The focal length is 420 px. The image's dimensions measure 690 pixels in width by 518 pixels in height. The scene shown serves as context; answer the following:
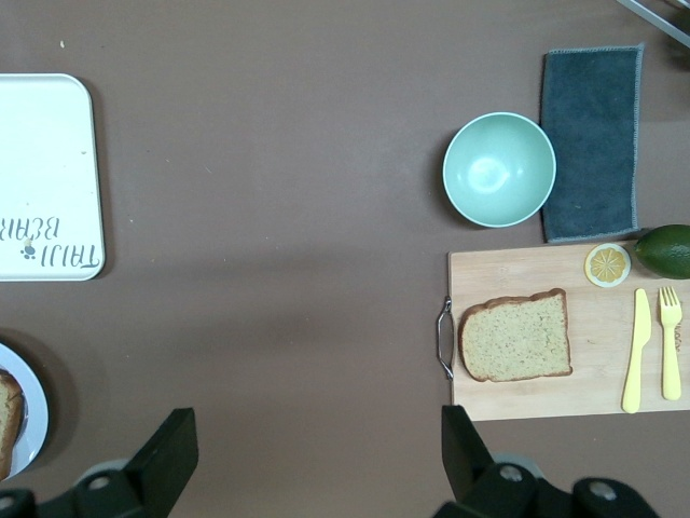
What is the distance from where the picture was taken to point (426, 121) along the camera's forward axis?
53.2 cm

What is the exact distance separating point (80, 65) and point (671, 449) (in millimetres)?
951

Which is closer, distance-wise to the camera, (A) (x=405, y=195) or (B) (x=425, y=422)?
(A) (x=405, y=195)

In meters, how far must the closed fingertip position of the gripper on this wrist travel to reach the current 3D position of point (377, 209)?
0.41

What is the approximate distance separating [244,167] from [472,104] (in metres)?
0.30

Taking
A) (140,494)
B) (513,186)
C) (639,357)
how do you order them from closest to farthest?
(140,494) → (513,186) → (639,357)

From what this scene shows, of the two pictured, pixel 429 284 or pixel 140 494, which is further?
pixel 429 284

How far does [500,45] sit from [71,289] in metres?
0.65

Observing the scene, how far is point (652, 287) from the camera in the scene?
0.55 metres

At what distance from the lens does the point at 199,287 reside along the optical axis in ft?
1.85

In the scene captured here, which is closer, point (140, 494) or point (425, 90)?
point (140, 494)

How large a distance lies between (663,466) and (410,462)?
35.8 cm

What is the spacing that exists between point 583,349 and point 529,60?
38.3cm

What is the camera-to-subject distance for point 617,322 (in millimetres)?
553

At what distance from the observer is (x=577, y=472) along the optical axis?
59.0 cm

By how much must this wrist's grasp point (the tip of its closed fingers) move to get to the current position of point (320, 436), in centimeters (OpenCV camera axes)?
(-2.7, 19.0, 42.6)

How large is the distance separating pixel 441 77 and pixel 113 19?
419 mm

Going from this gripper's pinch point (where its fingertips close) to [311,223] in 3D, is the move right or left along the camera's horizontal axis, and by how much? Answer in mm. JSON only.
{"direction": "left", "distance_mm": 37}

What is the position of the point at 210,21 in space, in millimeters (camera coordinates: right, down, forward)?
(-171, -301, 519)

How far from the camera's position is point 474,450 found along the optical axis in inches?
4.57

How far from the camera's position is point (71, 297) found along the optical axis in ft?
1.87

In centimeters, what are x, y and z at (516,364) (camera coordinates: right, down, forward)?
(22.6, 13.8, 55.3)

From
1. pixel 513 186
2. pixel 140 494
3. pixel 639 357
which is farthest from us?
pixel 639 357

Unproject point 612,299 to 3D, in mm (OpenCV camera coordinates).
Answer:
(353, 52, 549)

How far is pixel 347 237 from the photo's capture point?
553mm

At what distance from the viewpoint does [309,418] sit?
0.59 m

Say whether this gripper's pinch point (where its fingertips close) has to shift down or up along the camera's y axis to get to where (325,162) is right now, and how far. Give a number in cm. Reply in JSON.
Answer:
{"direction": "up", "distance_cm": 18.7}
